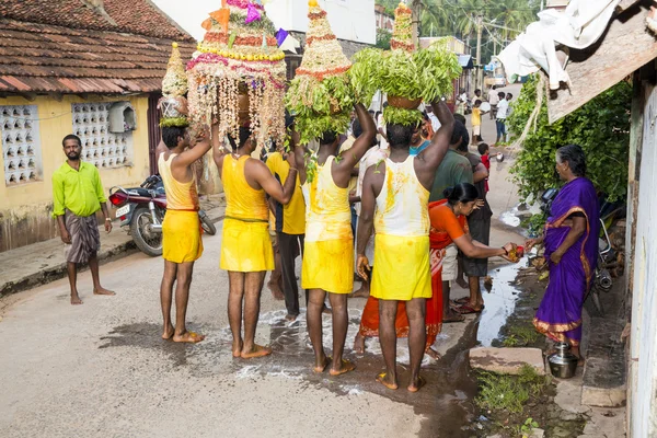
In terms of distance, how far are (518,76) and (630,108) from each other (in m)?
4.45

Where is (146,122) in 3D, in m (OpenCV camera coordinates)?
(-3.40, -1.81, 12.63)

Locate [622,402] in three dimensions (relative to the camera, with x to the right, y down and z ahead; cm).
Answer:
(209, 131, 483)

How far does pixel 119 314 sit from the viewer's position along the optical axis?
7004mm

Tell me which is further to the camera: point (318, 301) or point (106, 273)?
point (106, 273)

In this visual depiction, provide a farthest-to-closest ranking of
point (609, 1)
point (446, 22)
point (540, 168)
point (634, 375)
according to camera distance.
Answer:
point (446, 22)
point (540, 168)
point (634, 375)
point (609, 1)

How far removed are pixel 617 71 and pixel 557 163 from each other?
2.46 meters

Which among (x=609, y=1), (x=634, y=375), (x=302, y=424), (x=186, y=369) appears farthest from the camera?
(x=186, y=369)

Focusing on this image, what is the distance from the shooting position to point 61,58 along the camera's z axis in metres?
10.7

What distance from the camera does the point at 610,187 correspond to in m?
7.27

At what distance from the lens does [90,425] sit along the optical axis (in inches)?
183

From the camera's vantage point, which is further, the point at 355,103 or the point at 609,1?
the point at 355,103

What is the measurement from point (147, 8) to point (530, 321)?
12.8m

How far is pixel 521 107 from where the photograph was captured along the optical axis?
7.81 m

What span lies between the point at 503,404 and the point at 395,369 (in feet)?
2.74

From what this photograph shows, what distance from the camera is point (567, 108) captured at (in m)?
3.28

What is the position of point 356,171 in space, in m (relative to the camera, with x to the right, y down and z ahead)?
(0.30, -0.51, 7.21)

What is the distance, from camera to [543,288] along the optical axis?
8.02 meters

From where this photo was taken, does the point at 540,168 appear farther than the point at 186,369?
Yes

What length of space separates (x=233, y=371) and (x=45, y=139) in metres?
6.32

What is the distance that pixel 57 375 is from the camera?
5477 mm

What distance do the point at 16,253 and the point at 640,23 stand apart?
8.56m

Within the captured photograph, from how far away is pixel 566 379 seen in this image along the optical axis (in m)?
5.30
